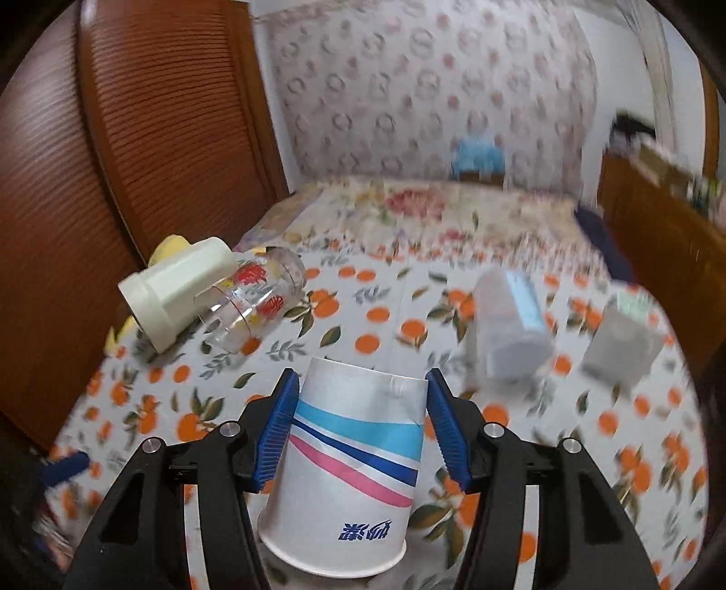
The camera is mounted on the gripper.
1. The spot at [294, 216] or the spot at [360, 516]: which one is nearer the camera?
the spot at [360, 516]
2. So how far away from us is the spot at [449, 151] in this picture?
66.5 inches
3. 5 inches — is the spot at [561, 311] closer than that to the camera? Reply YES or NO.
NO
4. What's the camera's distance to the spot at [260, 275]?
9.5 inches
